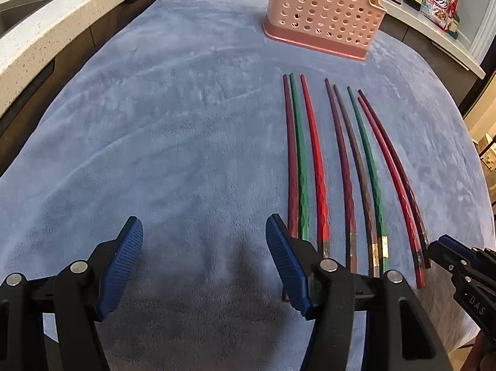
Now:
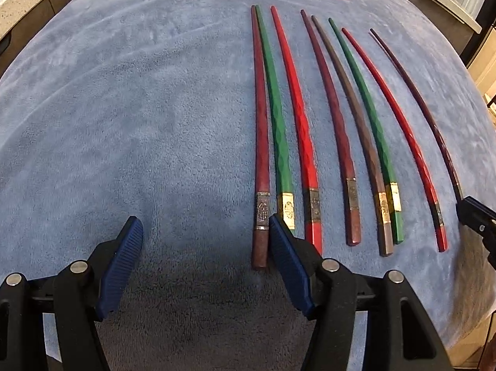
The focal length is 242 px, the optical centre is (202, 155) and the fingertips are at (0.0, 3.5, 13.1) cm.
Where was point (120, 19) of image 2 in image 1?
[170, 72]
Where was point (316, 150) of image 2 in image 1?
[330, 211]
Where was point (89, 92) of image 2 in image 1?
[151, 146]
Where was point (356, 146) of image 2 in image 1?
[359, 208]
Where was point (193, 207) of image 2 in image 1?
[241, 251]
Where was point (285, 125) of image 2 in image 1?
[308, 191]
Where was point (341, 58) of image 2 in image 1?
[355, 129]
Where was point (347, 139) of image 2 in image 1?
[353, 203]
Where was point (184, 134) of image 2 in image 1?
[234, 194]
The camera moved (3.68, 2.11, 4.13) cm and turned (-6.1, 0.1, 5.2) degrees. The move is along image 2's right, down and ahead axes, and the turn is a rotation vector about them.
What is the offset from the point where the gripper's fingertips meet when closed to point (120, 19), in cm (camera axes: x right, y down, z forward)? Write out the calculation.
Match in image 1: (170, 72)
Lens distortion: too large to triangulate
Estimated depth ≈ 20.6 cm
Right of the camera ≈ -8.3 cm
Down from the camera ≈ -13.7 cm
From the fingertips = (right, down, depth) - fingertips = (-8.3, -13.7, 20.6) - (0.0, 3.5, 13.1) = (-8.3, -17.2, 7.5) cm
Between the fingers? no
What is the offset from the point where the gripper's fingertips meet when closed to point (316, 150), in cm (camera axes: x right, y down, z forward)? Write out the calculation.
Match in image 1: (330, 211)
Lens distortion: too large to triangulate
Estimated depth ≈ 13.8 cm
Right of the camera ≈ 7.0 cm
Down from the camera ≈ -0.3 cm
From the fingertips = (right, down, depth) - fingertips = (7.0, -0.3, 13.8) - (0.0, 3.5, 13.1) = (7.0, -3.8, 0.7) cm
Between the fingers? no
